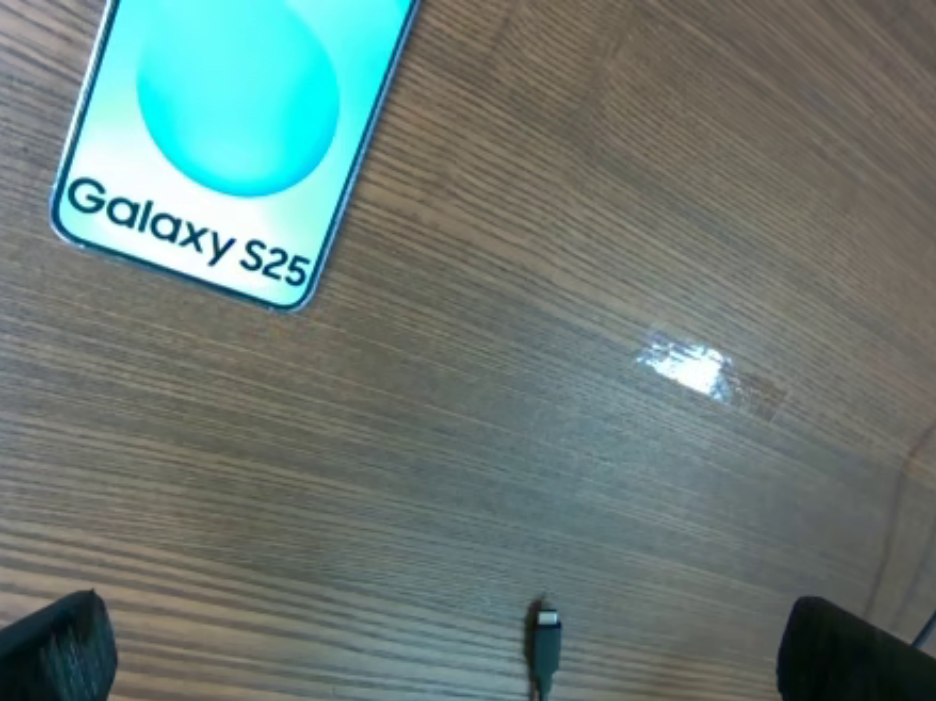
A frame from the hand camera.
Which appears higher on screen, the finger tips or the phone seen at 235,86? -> In the picture, the phone seen at 235,86 appears higher than the finger tips.
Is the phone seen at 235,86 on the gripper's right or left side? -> I'd say left.
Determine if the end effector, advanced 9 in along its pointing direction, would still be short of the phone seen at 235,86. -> no
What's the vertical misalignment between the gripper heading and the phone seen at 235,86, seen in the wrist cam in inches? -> 2.5 in up.
